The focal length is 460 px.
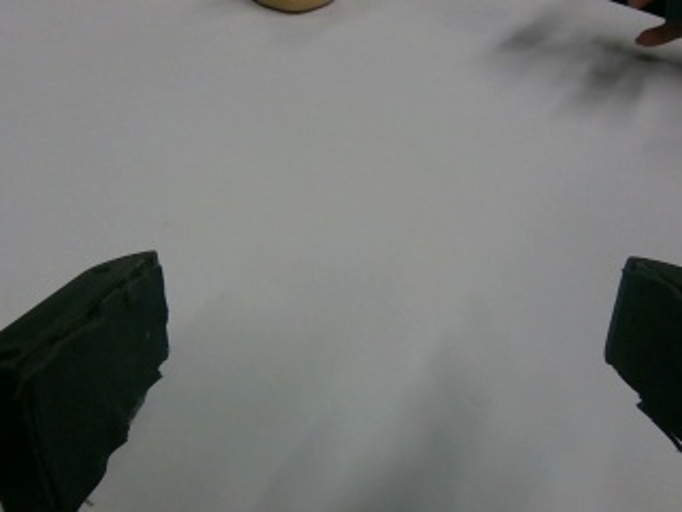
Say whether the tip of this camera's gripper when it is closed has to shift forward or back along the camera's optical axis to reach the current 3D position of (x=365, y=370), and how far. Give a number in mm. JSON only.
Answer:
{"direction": "forward", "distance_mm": 47}

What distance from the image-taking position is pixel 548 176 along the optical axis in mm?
256

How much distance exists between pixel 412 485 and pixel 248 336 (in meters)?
0.072

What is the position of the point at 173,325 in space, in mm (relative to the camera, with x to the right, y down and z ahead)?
(-59, 24, 161)

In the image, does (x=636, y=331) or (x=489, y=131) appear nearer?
(x=636, y=331)

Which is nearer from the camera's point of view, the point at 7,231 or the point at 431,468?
the point at 431,468

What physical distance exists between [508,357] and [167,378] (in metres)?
0.120

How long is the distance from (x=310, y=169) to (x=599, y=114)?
0.718ft

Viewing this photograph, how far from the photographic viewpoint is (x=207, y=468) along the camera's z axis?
0.132 metres

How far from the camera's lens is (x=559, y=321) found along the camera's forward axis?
0.186 metres

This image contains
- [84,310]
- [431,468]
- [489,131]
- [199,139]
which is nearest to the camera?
[84,310]

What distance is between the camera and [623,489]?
14.3cm

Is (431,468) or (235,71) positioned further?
(235,71)

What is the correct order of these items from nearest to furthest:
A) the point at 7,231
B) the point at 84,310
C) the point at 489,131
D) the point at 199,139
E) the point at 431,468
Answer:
the point at 84,310 < the point at 431,468 < the point at 7,231 < the point at 199,139 < the point at 489,131

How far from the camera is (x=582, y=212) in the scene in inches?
9.37

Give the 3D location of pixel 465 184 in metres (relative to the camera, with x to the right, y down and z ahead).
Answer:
(0.065, -0.037, 0.240)

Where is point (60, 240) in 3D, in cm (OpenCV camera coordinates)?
(-11.0, -0.6, 18.1)

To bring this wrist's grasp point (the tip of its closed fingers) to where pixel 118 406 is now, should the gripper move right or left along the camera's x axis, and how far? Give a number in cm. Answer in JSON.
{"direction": "left", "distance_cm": 4.7}

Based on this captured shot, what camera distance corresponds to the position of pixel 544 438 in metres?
0.151

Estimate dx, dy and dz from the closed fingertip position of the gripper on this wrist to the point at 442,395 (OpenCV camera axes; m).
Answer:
(0.024, 0.041, 0.044)

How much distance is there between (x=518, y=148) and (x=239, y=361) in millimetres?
206

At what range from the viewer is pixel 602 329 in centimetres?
18.6

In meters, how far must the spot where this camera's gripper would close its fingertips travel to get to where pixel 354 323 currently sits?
0.063

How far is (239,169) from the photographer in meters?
0.224

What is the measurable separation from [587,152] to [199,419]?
0.263 m

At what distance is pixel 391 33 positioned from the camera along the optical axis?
1.186ft

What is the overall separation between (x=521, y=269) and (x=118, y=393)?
17.3 centimetres
